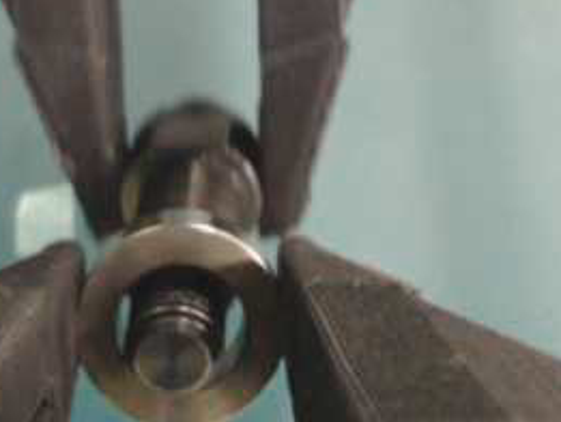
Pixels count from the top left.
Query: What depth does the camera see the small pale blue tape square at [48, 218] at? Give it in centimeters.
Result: 25.8
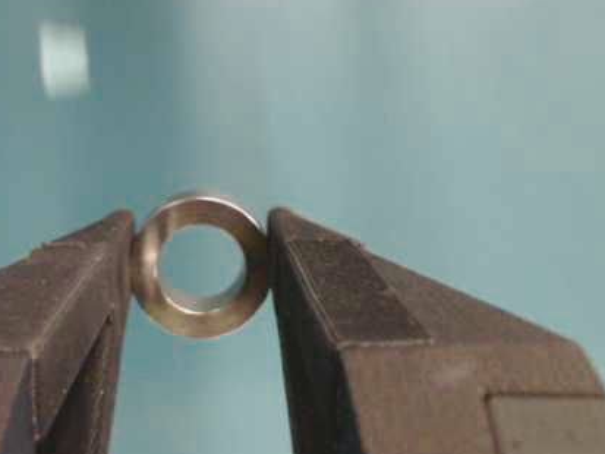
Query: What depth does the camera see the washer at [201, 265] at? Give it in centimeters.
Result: 24.0
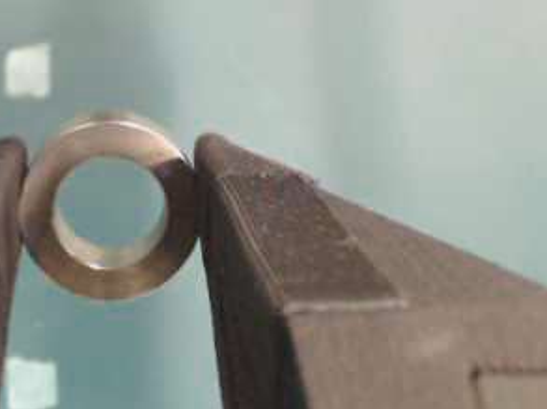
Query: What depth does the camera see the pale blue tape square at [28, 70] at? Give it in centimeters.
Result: 29.8
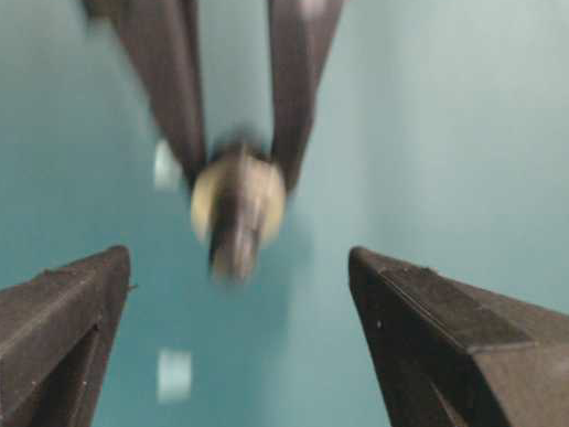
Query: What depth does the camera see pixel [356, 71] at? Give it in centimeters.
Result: 29.1
